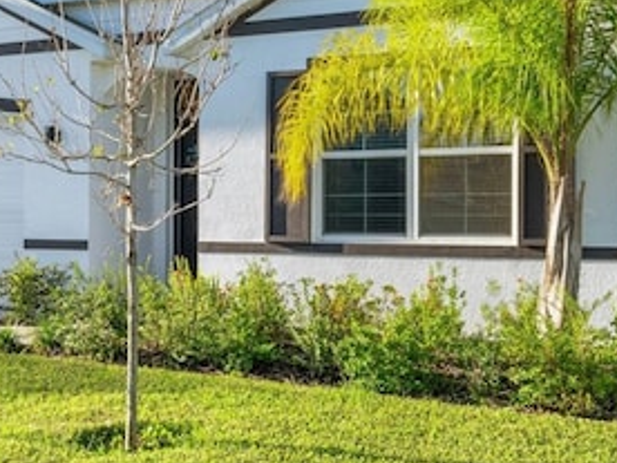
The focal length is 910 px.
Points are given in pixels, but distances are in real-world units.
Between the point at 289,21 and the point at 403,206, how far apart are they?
222 centimetres

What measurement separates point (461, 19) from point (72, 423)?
421 centimetres

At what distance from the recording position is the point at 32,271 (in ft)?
32.6

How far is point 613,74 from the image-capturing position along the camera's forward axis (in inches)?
295

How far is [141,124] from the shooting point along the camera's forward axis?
38.0ft

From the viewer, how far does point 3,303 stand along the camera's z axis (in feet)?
35.9

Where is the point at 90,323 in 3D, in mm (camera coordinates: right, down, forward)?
(-1977, 834, 8117)

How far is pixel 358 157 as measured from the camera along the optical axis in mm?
9296

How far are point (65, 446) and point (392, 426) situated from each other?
6.85 ft

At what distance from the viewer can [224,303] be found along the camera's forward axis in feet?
26.3

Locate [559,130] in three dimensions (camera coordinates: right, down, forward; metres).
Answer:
(1.95, -0.80, 7.54)

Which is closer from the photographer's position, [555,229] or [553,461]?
[553,461]

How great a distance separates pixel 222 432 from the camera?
5.71m

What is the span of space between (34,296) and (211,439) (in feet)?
16.5

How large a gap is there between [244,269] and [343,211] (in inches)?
46.4

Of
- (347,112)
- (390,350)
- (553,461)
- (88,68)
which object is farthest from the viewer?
(88,68)

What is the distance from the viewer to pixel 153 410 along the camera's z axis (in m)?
6.24

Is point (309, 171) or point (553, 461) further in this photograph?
point (309, 171)

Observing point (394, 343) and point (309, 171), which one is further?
point (309, 171)

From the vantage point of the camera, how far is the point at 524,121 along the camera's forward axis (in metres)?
7.44

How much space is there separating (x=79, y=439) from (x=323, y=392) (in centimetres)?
210

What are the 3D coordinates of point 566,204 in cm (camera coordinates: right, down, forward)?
(203, -22, 764)

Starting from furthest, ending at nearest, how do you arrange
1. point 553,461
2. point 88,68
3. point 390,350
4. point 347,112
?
1. point 88,68
2. point 347,112
3. point 390,350
4. point 553,461
